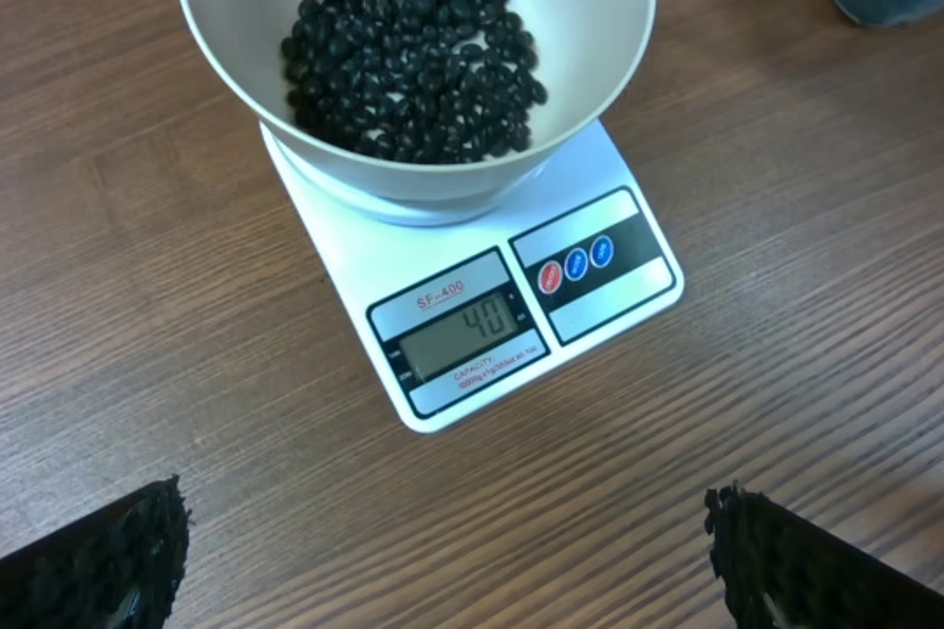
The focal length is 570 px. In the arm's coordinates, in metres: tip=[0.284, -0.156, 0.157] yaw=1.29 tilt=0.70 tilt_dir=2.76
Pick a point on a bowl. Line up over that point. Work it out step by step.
Bowl: pixel (591, 34)
Spot straight below the gripper: (430, 476)
Gap right in the picture ≈ 0.060 m
Gap up in the picture ≈ 0.181 m
Picture right, in the arm's axes = (cos(yaw), sin(yaw)) = (cos(1.29), sin(1.29)) = (0.277, 0.961)
Picture up, in the arm's axes = (-sin(yaw), cos(yaw)) = (-0.961, 0.277)
Move = gap right × picture right + gap up × picture up = 0.060 × (0.277, 0.961) + 0.181 × (-0.961, 0.277) = (-0.157, 0.108) m
Target = tip + move = (0.284, -0.156) + (-0.157, 0.108) = (0.127, -0.048) m
Length of the move = √((-0.157)² + 0.108²) = 0.191 m
Lined up already (within 0.02 m)? 0.191 ≥ 0.02, so no
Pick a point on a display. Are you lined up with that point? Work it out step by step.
Display: pixel (455, 338)
Spot straight below the gripper: (430, 476)
Gap right in the picture ≈ 0.009 m
Gap up in the picture ≈ 0.061 m
Picture right, in the arm's axes = (cos(yaw), sin(yaw)) = (cos(1.29), sin(1.29)) = (0.277, 0.961)
Picture up, in the arm's axes = (-sin(yaw), cos(yaw)) = (-0.961, 0.277)
Move = gap right × picture right + gap up × picture up = 0.009 × (0.277, 0.961) + 0.061 × (-0.961, 0.277) = (-0.056, 0.026) m
Target = tip + move = (0.284, -0.156) + (-0.056, 0.026) = (0.228, -0.130) m
Length of the move = √((-0.056)² + 0.026²) = 0.062 m
Lined up (within 0.02 m)? 0.062 ≥ 0.02, so no
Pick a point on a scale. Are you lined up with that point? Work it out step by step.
Scale: pixel (483, 297)
Spot straight below the gripper: (430, 476)
Gap right in the picture ≈ 0.021 m
Gap up in the picture ≈ 0.079 m
Picture right, in the arm's axes = (cos(yaw), sin(yaw)) = (cos(1.29), sin(1.29)) = (0.277, 0.961)
Picture up, in the arm's axes = (-sin(yaw), cos(yaw)) = (-0.961, 0.277)
Move = gap right × picture right + gap up × picture up = 0.021 × (0.277, 0.961) + 0.079 × (-0.961, 0.277) = (-0.070, 0.042) m
Target = tip + move = (0.284, -0.156) + (-0.070, 0.042) = (0.214, -0.114) m
Length of the move = √((-0.070)² + 0.042²) = 0.082 m
Lined up (within 0.02 m)? 0.082 ≥ 0.02, so no
